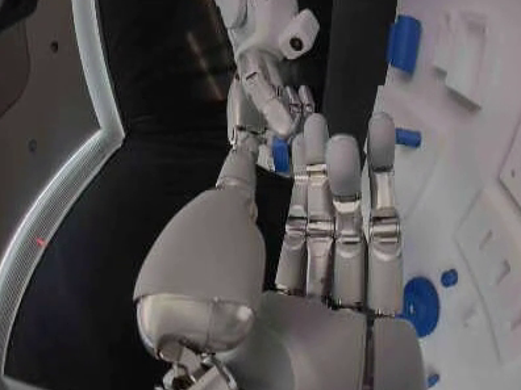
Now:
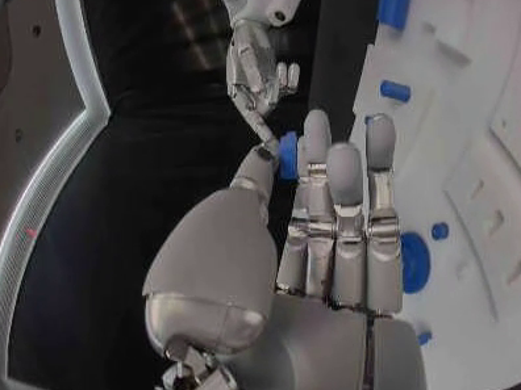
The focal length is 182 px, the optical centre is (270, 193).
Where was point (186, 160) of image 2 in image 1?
[197, 189]
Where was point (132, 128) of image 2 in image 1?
[145, 152]
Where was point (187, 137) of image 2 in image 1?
[199, 166]
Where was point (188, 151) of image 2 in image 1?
[200, 180]
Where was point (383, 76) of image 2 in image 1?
[394, 120]
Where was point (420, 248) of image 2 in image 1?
[430, 293]
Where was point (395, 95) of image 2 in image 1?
[406, 141]
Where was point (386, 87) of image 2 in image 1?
[398, 135]
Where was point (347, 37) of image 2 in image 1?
[358, 76]
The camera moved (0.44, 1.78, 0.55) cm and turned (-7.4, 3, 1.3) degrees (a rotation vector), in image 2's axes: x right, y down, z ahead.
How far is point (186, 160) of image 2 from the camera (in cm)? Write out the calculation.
In image 1: (197, 189)
Lens distortion: too large to triangulate
Estimated depth ≈ 101.8 cm
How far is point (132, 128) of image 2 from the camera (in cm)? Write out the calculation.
In image 1: (145, 152)
Lens distortion: too large to triangulate
Estimated depth ≈ 123.2 cm
